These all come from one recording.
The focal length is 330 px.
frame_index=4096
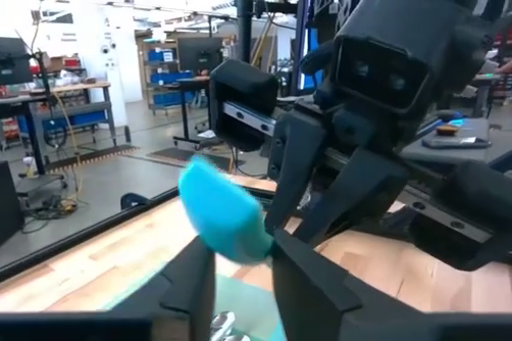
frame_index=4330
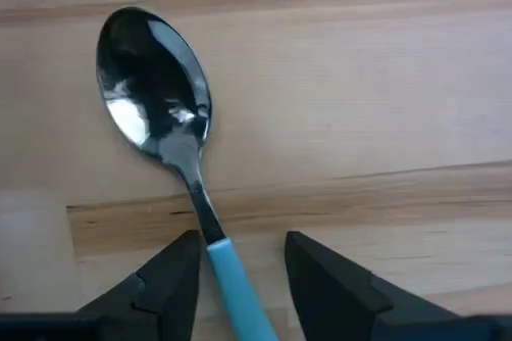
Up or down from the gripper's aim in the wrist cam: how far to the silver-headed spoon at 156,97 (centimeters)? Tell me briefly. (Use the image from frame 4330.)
Roughly 4.7 cm up.

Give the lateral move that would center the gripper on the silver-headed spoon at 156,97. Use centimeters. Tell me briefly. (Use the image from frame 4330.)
About 2.6 cm left, I think.

